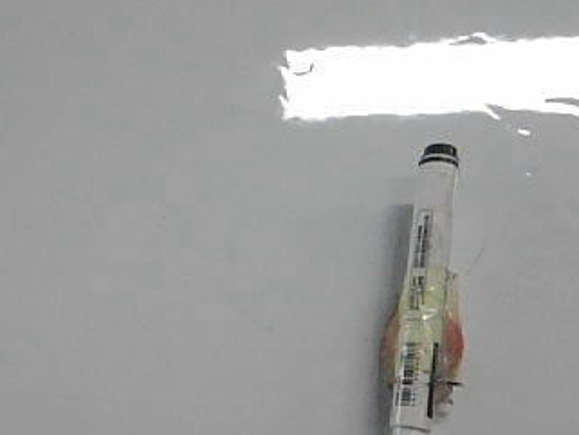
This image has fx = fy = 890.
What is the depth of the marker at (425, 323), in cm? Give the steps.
True size ≈ 1.8 cm
Edge pixels: (397, 321), (445, 325)
Apparent size = sqrt((445 - 397)^2 + (325 - 321)^2) = 48 px
Distance from the camera = focal length * true size / apparent size = 890 * 1.8 / 48 = 33.4 cm
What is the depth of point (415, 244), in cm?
33.5
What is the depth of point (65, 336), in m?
0.347
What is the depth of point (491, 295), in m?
0.355
